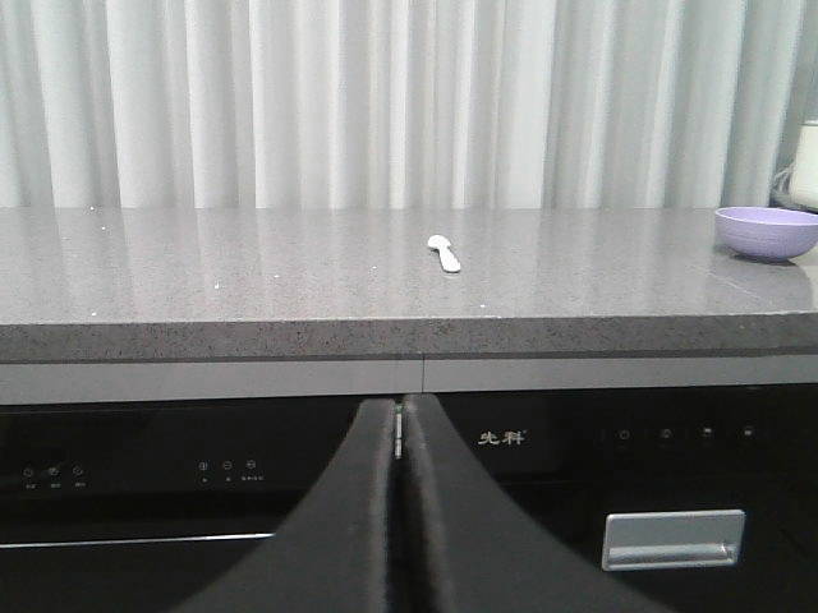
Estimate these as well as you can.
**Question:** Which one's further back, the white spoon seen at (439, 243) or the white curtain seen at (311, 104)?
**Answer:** The white curtain.

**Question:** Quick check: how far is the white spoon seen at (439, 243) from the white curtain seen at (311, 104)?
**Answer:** 0.476 m.

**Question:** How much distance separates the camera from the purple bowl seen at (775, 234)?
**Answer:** 0.810 m.

